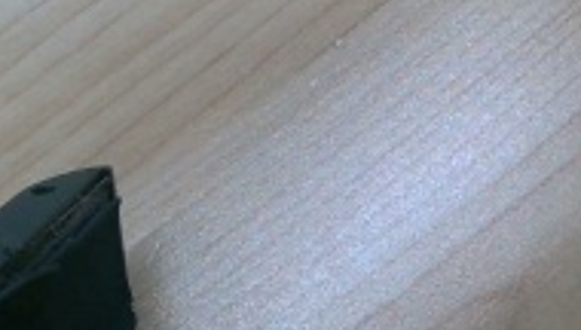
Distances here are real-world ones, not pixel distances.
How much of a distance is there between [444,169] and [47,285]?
65 millimetres

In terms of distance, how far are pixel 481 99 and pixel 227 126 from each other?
45 millimetres

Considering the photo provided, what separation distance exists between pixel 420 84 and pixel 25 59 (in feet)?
0.235

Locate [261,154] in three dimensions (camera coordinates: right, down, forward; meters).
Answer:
(-0.005, -0.002, 0.114)

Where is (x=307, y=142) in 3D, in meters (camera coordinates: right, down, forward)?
(0.003, -0.004, 0.115)

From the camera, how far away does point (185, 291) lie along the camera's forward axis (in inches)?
4.06

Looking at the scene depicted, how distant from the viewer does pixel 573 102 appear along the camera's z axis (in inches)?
4.55

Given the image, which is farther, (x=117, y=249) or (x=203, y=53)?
(x=203, y=53)

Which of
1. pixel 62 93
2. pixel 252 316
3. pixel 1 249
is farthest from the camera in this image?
pixel 62 93

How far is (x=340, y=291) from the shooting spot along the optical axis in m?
0.101

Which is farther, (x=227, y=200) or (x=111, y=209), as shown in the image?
(x=227, y=200)

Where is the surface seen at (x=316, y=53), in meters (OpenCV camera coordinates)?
(0.005, -0.020, 0.124)

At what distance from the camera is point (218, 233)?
108mm

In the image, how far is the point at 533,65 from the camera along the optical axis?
0.394 feet

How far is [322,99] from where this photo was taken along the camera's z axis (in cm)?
11.9

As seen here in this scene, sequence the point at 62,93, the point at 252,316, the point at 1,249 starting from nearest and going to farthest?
the point at 1,249 → the point at 252,316 → the point at 62,93

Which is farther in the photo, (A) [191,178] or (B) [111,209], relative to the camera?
(A) [191,178]

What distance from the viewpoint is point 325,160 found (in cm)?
11.3

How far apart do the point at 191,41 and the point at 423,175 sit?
0.050m

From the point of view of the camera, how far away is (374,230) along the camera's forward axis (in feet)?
0.348

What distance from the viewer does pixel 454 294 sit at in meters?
0.100

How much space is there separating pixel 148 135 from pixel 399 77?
1.78 inches

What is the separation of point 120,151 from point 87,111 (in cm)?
1.1
